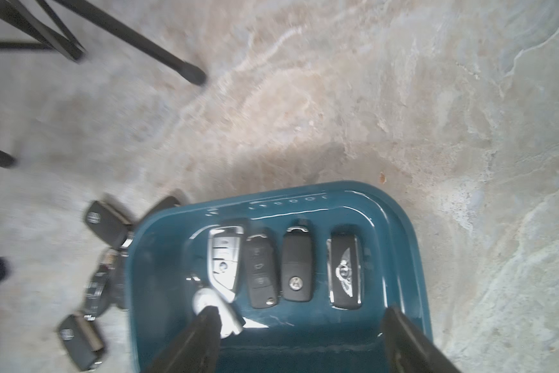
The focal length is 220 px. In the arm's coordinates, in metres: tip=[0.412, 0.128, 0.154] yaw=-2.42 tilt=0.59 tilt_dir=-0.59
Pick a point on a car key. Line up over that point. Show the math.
Car key: at (296, 270)
Where the gripper would land: (323, 254)
Error right in the picture: about -0.025 m
Error up in the picture: about -0.014 m
Picture right, in the arm's axes = (cos(yaw), sin(yaw)) = (cos(-2.42), sin(-2.42)) = (-0.751, -0.661)
Picture up, in the arm's axes = (-sin(yaw), cos(yaw)) = (0.661, -0.751)
Move = error right * picture right + error up * picture up = -0.025 * (-0.751, -0.661) + (-0.014) * (0.661, -0.751) = (0.010, 0.027) m
New position = tip + move = (0.412, 0.128) + (0.010, 0.027) = (0.422, 0.155) m
Distance to move = sqrt(0.010^2 + 0.027^2) = 0.029 m
Already lined up (within 0.02 m)? 0.029 >= 0.02, so no
